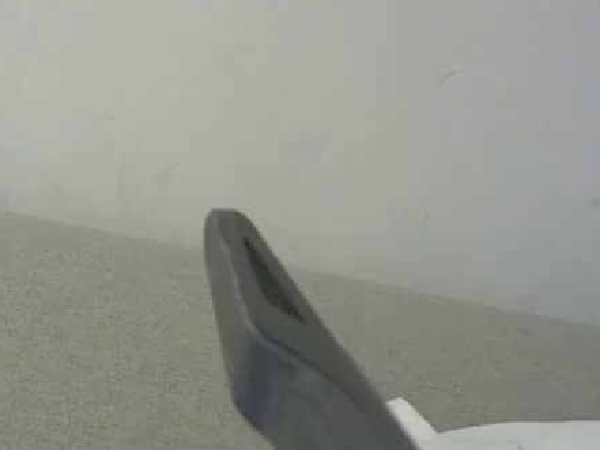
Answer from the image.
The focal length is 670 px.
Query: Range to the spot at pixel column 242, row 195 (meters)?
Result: Around 0.613 meters.
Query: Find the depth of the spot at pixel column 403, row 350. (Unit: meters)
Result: Around 0.435 meters.
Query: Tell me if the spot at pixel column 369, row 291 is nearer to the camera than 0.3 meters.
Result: No.
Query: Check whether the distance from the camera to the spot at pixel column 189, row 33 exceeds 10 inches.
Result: Yes.
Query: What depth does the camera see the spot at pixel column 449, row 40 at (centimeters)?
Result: Around 55.8 centimeters.
